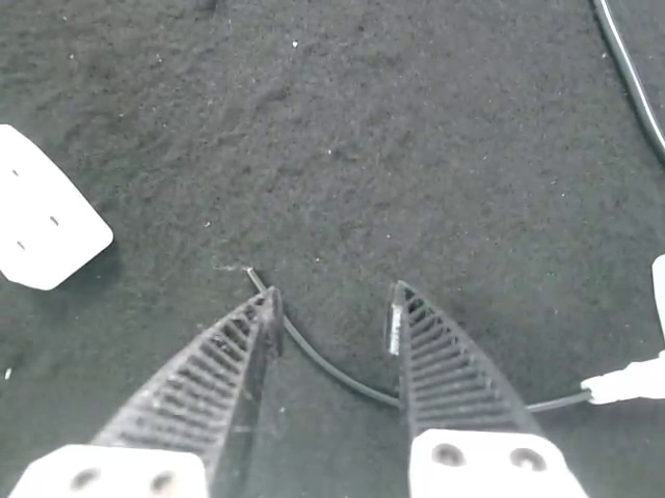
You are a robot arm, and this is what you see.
**Would you say pixel 170,402 lies more than 6 cm from where the camera is? True or false?**
True

**What's nearer the camera in this picture, pixel 371,297 or pixel 482,427?**
From the camera's viewpoint, the closer of pixel 371,297 and pixel 482,427 is pixel 482,427.

**Find the depth of pixel 529,325. Use centimeters.**
The camera is separated from pixel 529,325 by 16.3 cm.

**Pixel 604,130 is how far from the camera (centimeters)?**
The camera's distance to pixel 604,130 comes out to 18.1 cm.

**Give me the range from the camera to pixel 348,286. Use centimeters.**
Pixel 348,286 lies at roughly 16.4 cm from the camera.

**From this vantage point, how far off is pixel 278,77 (centimeters)?**
Seen from the camera, pixel 278,77 lies at a depth of 18.0 cm.

**Taking depth into account, what's the distance between pixel 529,325 and pixel 604,130 (centimeters)?**
In the real scene, pixel 529,325 and pixel 604,130 are separated by 8.2 cm, point to point.

